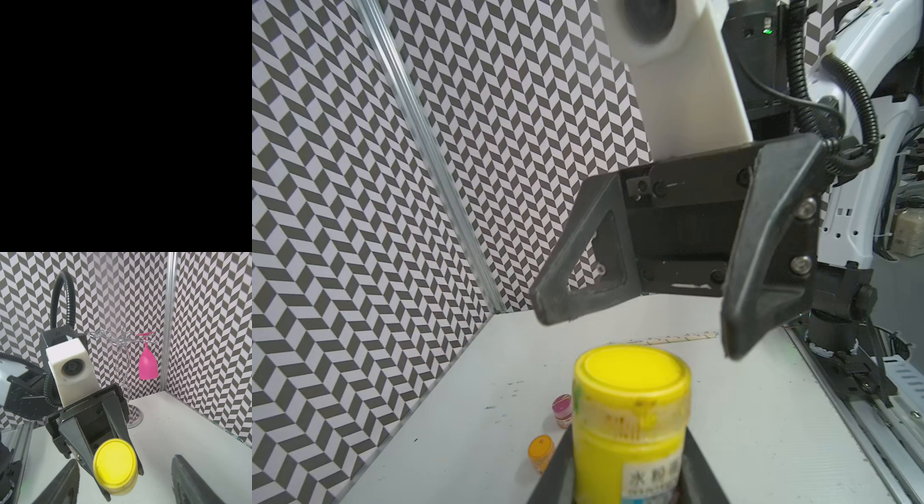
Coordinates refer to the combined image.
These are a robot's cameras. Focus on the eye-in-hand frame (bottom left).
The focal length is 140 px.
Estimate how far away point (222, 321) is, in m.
0.488
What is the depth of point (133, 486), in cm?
11.2
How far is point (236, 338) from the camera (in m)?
0.457
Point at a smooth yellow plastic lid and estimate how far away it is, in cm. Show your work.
Location: (114, 466)
Edges: (93, 465), (136, 462)
Size in pixels = √((136 - 93)² + (465 - 462)²) = 43 px
Physical size ≈ 3.3 cm
Distance from the camera = focal length · physical size / size in pixels = 140 · 3.3 / 43 = 10.7 cm
